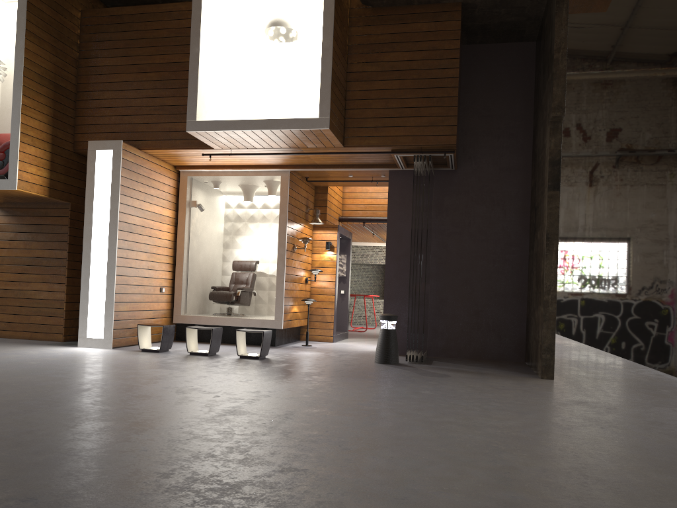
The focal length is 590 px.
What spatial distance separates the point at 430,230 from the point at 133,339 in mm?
4932

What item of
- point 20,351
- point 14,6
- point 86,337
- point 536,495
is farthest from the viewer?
point 14,6

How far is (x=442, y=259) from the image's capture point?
9485mm

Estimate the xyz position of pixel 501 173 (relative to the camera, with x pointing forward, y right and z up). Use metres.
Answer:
(9.33, 2.60, 1.75)

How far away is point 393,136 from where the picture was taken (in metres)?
8.29

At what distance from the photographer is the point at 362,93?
8407 mm

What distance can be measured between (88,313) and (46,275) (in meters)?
1.36

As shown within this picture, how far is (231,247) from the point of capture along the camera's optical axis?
469 inches

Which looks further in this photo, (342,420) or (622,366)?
(622,366)

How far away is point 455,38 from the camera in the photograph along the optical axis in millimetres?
8154

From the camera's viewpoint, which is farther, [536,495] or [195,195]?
[195,195]

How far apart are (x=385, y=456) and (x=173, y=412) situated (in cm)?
179

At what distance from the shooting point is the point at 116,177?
28.4ft

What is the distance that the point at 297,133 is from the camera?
25.7 feet

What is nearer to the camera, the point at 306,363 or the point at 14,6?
the point at 306,363

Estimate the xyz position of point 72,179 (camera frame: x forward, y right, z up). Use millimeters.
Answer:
(9395, -4270, 1663)

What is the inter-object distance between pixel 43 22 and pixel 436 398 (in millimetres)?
7876

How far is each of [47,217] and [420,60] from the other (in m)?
6.32

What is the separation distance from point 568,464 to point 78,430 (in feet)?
9.82

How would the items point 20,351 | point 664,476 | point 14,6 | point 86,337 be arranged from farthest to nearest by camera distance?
point 14,6, point 86,337, point 20,351, point 664,476

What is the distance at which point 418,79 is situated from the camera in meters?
8.25

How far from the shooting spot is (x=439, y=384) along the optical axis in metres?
6.37

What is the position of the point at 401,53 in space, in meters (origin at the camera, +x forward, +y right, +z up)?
(8.31, 0.90, 3.25)
